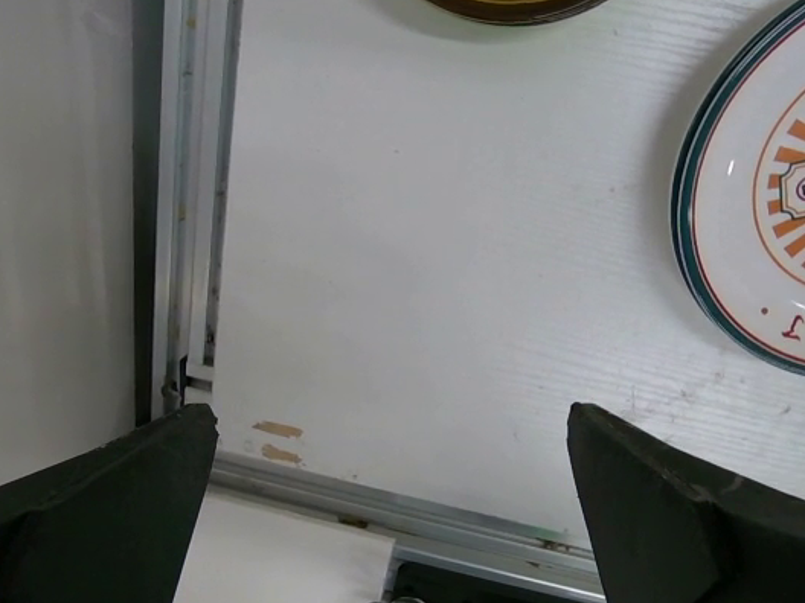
Q: By how much should the gripper move forward to bring its tips level with the yellow plate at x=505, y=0? No need to be exact.
A: 7in.
Q: does the gripper need to shift right to line up with the yellow plate
Return a boolean.
A: True
